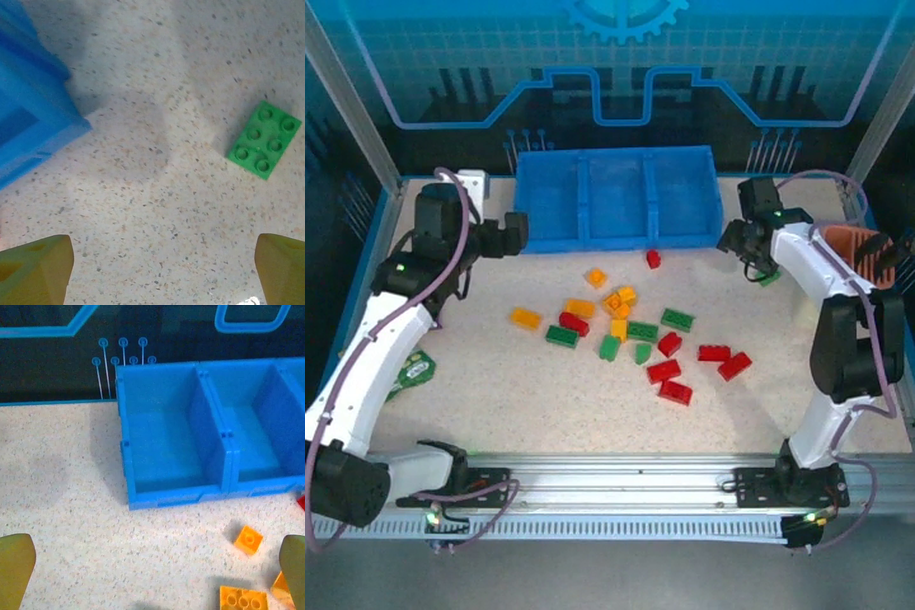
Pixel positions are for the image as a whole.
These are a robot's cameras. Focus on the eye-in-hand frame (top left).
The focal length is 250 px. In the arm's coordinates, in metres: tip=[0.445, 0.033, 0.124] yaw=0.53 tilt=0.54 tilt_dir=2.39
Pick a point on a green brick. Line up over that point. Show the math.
Green brick: at (265, 140)
Going straight down, the gripper lands at: (185, 205)
Offset right in the image ≈ 0.057 m
Offset up in the image ≈ 0.049 m
Image right, in the arm's axes = (cos(yaw), sin(yaw)) = (cos(0.53), sin(0.53)) = (0.863, 0.506)
Image up, in the arm's axes = (-sin(yaw), cos(yaw)) = (-0.506, 0.863)
Move = offset right × image right + offset up × image up = 0.057 × (0.863, 0.506) + 0.049 × (-0.506, 0.863) = (0.024, 0.071) m
Goal = tip + move = (0.445, 0.033) + (0.024, 0.071) = (0.469, 0.104) m
Length of the move = √(0.024² + 0.071²) = 0.075 m
Lined up already (within 0.02 m)? 0.075 ≥ 0.02, so no
